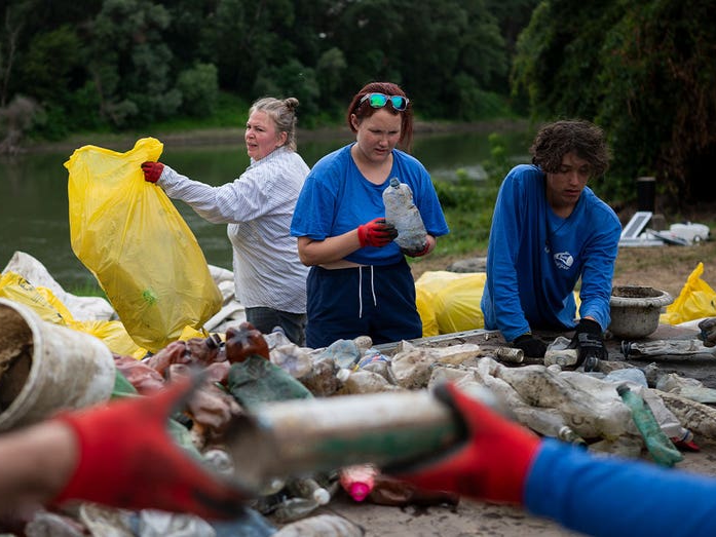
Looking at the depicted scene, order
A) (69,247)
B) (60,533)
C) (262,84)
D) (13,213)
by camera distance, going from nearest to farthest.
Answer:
(60,533) < (69,247) < (13,213) < (262,84)

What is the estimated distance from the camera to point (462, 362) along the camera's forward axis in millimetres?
3100

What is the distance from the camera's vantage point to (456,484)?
1252 millimetres

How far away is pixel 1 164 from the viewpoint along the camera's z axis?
25.1 meters

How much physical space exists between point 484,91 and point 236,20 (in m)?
15.1

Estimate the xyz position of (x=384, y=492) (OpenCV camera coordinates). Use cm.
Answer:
(7, 56, 217)

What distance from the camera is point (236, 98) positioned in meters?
36.1

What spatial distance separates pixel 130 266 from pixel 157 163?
49 cm

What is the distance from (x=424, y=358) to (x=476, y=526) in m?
0.79

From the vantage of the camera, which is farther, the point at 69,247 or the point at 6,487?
the point at 69,247

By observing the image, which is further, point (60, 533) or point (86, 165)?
point (86, 165)

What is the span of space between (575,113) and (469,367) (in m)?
10.3

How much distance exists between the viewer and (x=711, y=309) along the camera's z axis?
532 centimetres

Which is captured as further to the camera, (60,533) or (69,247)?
(69,247)

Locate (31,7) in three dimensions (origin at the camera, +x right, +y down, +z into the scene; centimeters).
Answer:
(-1274, -1018, 3368)

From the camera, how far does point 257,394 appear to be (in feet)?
7.52

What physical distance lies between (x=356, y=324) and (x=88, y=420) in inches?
90.5

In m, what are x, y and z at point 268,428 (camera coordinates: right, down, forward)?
(-0.12, 0.22, 1.19)

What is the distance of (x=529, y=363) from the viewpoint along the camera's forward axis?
318 centimetres

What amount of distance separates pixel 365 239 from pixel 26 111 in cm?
2857

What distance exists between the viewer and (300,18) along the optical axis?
41.4 metres

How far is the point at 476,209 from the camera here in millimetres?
14169

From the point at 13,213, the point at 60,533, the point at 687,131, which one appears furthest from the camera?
the point at 13,213
